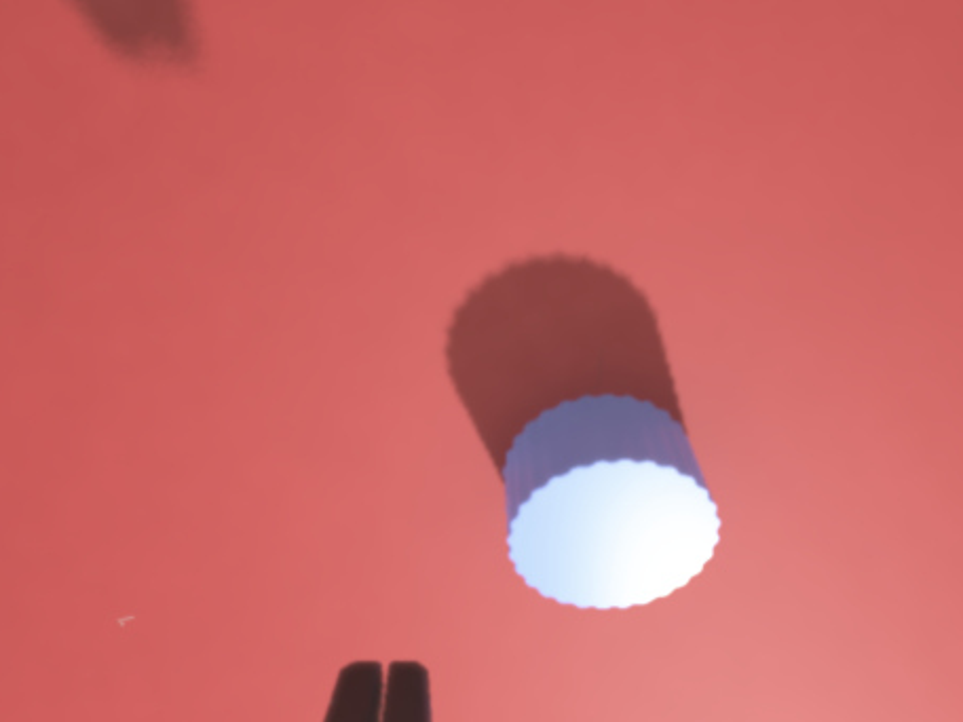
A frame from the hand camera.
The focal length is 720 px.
<question>Is the cap further left than the gripper is?</question>
<answer>no</answer>
<question>Along the gripper's pointing direction, would the cap lie beyond a 0.62 inches advance?</question>
<answer>yes</answer>
<question>Identify whether pixel [786, 490] is left or right of the gripper in the image.</question>
<answer>From the hand's current position, pixel [786, 490] is to the right.</answer>
<question>Measure how far pixel [24, 55] sits above or below the gripper's centerline in the wrist view. Measure in inches.</question>
<answer>From the hand camera's perspective, pixel [24, 55] is offset from the gripper centerline by 3.0 inches up.</answer>
<question>gripper to pixel [24, 55]: go left or go right?</question>
<answer>Compared with the jaws, pixel [24, 55] is off to the left.</answer>
<question>How far forward until the jaws are level with pixel [24, 55]? Measure in inches.</question>
<answer>Looking down the gripper's axis, the fingertips are behind pixel [24, 55] by 1.8 inches.</answer>
<question>Pixel [786, 490]: still ahead of the fingertips after they advance 0.76 inches in the direction they face?</question>
<answer>yes</answer>
